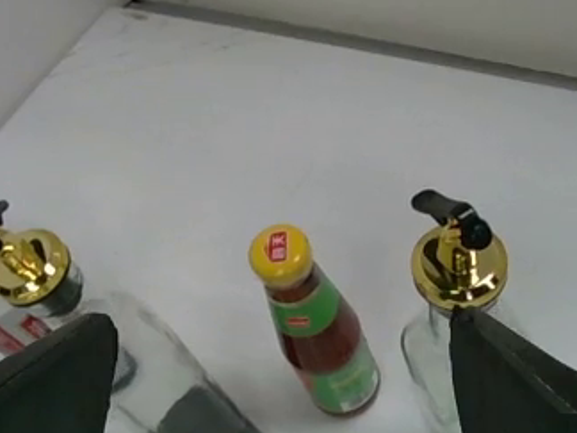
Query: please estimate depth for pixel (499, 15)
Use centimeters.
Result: Maybe 63.2 cm.
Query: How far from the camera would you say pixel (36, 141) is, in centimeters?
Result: That's 77.3 cm.
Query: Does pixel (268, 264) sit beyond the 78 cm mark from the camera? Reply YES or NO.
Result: NO.
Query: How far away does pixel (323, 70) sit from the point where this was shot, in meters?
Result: 0.723 m from the camera.
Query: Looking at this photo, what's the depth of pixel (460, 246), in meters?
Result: Close to 0.258 m.
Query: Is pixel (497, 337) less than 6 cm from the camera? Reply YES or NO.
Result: NO.
